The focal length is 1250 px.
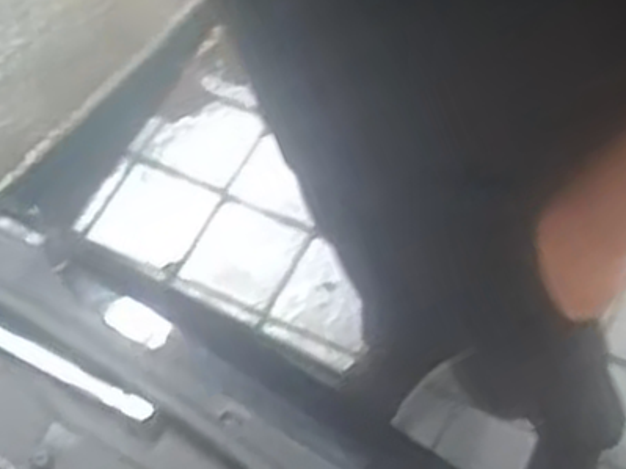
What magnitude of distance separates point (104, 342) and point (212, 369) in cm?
7.2

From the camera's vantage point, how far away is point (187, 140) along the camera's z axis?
198.1 cm

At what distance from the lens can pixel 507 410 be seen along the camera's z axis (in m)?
1.51

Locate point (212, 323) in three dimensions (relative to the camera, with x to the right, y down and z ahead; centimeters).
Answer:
(-6.9, 6.3, 88.0)

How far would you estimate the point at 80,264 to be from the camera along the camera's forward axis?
90.8 centimetres

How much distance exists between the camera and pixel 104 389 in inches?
31.30

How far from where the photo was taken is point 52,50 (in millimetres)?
2032

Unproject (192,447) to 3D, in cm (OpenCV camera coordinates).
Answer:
(-7.5, 13.4, 78.7)

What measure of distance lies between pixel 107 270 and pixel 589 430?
0.76 m

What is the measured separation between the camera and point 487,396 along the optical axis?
148.0cm

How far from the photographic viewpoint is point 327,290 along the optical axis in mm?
1831

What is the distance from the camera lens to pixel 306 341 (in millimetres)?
1824

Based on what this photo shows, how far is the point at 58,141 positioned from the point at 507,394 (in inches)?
31.05

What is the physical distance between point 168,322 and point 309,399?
0.355ft

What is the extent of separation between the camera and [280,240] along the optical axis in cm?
189.9

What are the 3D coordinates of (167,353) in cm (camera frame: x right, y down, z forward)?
(-9.5, 7.9, 83.2)
